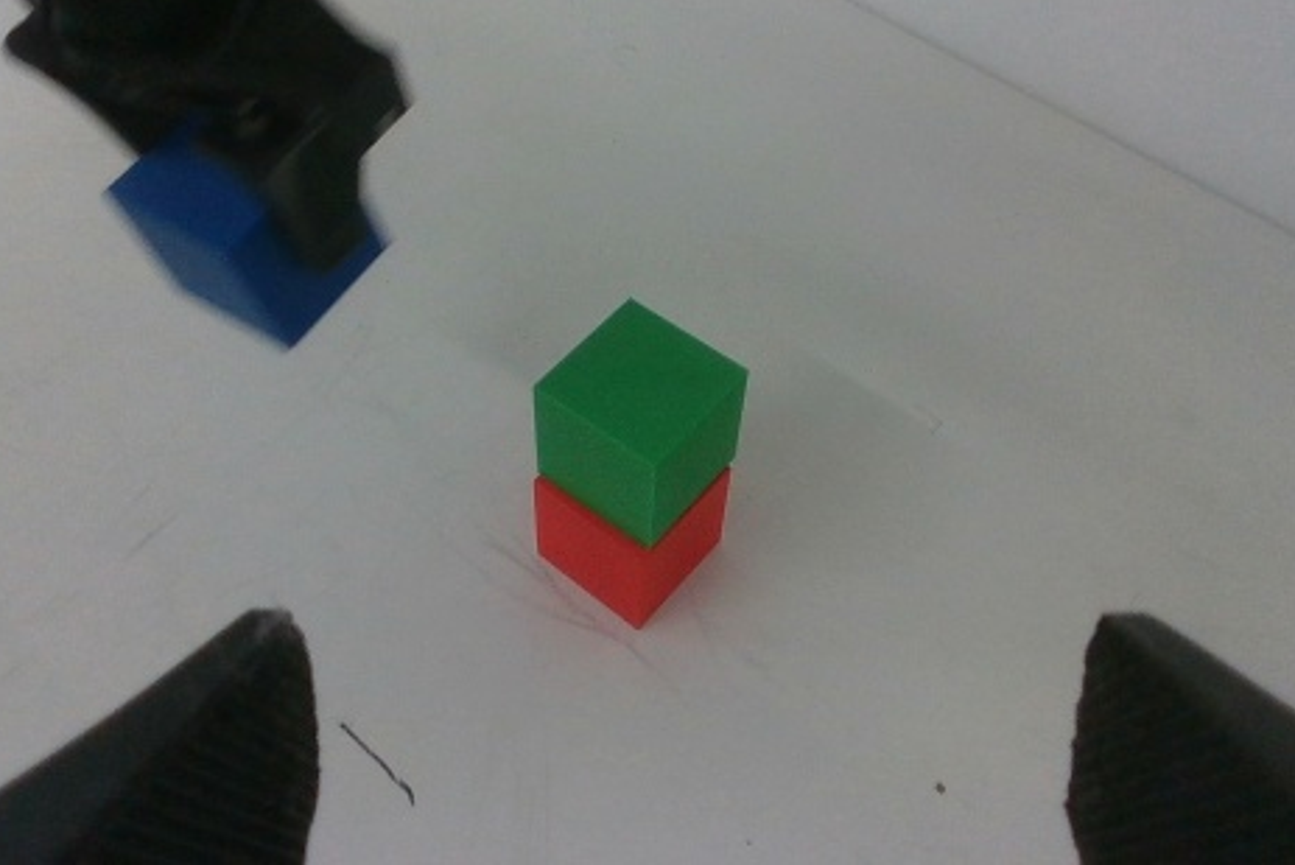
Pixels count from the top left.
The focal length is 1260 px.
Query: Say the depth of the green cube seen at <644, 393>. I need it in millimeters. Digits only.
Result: 400
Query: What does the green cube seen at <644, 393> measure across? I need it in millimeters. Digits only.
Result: 67
